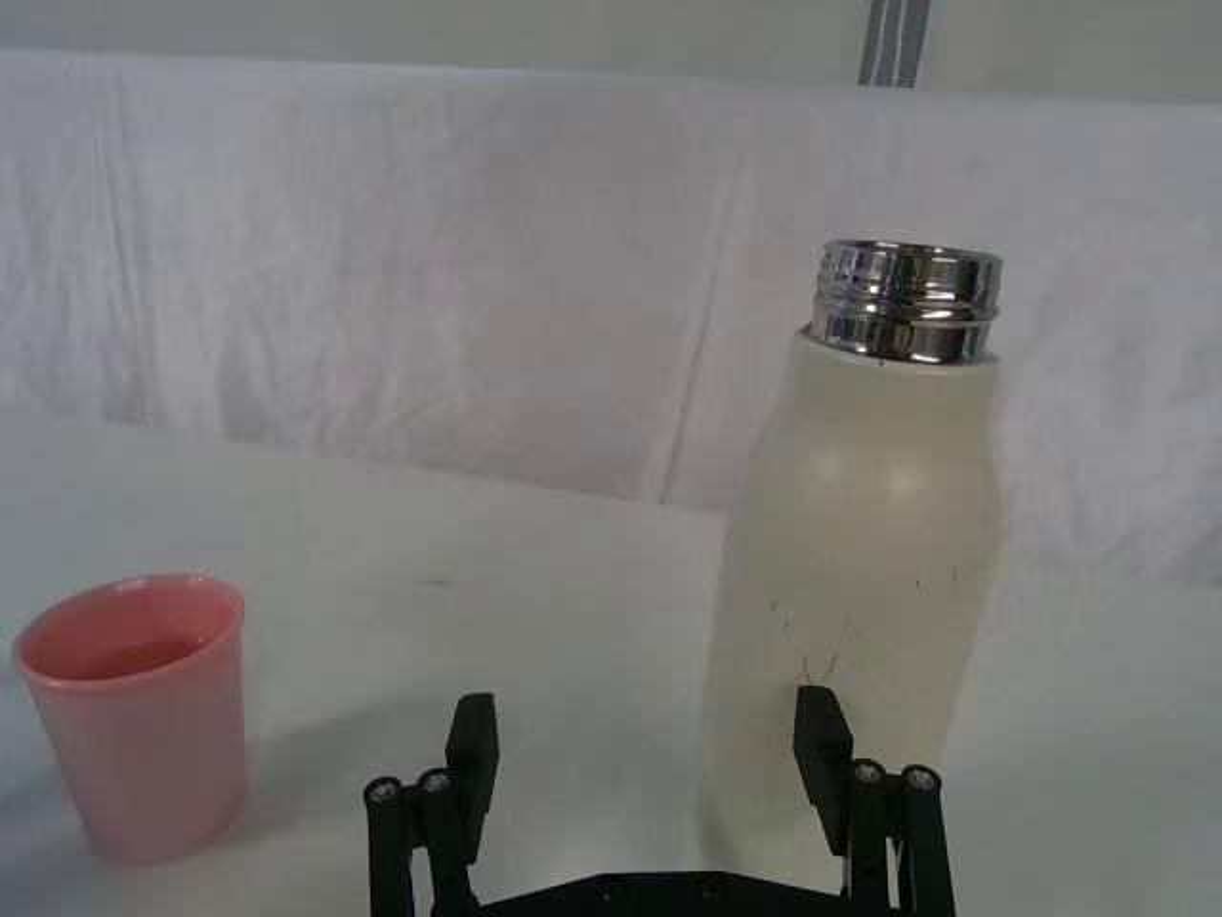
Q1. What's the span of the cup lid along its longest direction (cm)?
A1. 3.7 cm

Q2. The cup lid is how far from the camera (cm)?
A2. 15.3 cm

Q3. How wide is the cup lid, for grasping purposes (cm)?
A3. 2.4 cm

